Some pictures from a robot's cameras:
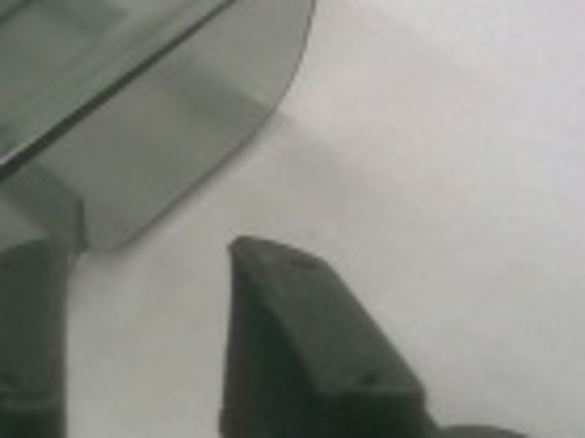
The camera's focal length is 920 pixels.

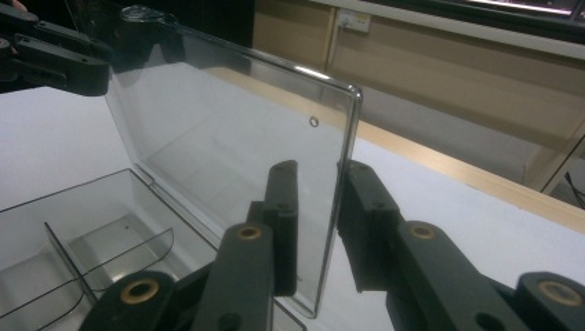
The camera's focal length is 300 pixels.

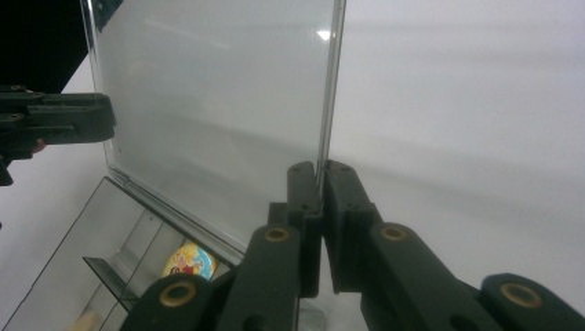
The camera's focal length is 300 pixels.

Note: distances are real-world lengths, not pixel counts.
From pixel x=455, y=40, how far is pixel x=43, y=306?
0.330 m

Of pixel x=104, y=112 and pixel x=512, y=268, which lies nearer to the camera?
Pixel x=512, y=268

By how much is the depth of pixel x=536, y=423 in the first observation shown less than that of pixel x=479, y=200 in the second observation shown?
0.172 m

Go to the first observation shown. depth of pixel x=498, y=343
0.169 m

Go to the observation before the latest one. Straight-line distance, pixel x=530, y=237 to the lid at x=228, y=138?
0.317 m

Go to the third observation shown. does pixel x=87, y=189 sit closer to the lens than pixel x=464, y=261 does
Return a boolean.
False

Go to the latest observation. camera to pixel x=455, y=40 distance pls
0.188 m

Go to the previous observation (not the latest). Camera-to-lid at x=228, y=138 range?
0.136 m

